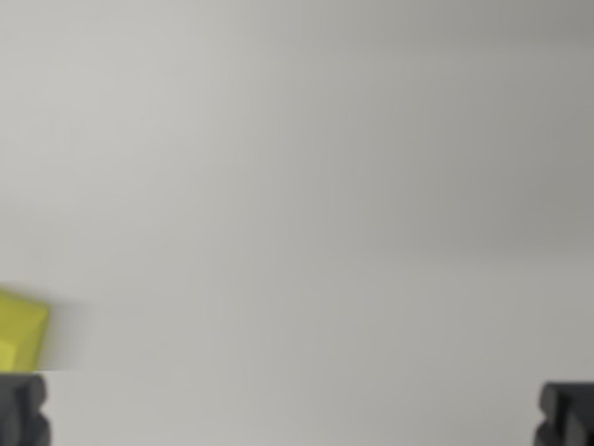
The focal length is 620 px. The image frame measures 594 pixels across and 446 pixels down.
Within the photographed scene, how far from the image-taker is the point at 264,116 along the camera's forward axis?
1.305 ft

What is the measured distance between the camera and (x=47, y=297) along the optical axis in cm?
43.9

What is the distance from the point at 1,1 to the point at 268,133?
178 mm

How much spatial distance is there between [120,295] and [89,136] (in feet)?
0.367

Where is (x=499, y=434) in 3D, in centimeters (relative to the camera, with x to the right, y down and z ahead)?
(15.0, 15.6, 46.2)

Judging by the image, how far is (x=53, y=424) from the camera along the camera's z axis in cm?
46.7

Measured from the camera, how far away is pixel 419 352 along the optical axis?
0.444 metres

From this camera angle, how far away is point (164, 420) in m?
0.465

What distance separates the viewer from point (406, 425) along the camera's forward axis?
462 millimetres

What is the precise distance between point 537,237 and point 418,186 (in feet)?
0.289

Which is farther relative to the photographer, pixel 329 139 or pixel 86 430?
pixel 86 430

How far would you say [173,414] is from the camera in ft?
1.520

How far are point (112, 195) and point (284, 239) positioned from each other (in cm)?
11.7

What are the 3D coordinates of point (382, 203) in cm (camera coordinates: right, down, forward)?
(5.7, -1.3, 41.3)

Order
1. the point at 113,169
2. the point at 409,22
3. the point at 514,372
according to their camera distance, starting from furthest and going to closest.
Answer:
1. the point at 514,372
2. the point at 113,169
3. the point at 409,22

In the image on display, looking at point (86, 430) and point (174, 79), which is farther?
point (86, 430)

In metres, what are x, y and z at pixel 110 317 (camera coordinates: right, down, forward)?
(-0.132, 0.067, 0.442)

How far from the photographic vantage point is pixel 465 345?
1.449 feet

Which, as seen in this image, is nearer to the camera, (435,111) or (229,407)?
(435,111)

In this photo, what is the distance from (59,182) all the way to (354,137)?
0.642ft

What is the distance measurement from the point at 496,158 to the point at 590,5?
0.339 feet

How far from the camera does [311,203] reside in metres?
0.414

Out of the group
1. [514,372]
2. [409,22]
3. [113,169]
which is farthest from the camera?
[514,372]
